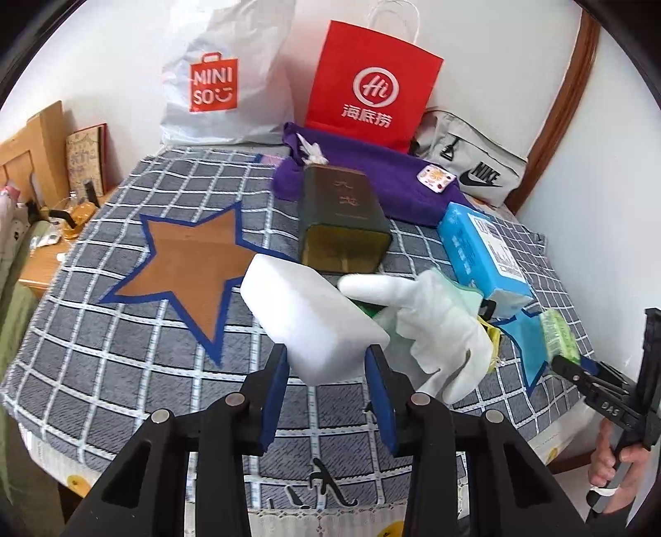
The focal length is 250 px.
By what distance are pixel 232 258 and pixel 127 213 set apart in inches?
6.48

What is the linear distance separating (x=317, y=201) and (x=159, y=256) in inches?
6.53

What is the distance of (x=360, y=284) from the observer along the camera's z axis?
183mm

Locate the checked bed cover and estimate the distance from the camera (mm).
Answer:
(124,331), 160 mm

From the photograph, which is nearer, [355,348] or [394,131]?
[355,348]

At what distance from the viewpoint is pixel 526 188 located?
0.617 m

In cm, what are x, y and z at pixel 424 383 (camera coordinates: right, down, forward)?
(8.0, 7.9, 18.6)

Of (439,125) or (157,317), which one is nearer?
(157,317)

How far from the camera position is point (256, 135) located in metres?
0.373

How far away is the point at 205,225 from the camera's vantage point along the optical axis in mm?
252

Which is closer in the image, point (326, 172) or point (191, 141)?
point (326, 172)

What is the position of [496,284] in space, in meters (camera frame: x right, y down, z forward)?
(0.187, -0.002, 0.234)

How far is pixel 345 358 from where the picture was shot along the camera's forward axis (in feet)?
0.353

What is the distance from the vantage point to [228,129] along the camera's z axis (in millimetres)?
347

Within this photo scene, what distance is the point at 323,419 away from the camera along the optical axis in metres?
0.167

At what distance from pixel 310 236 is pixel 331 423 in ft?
0.499

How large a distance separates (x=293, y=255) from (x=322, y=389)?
0.445 feet

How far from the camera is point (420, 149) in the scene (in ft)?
1.613
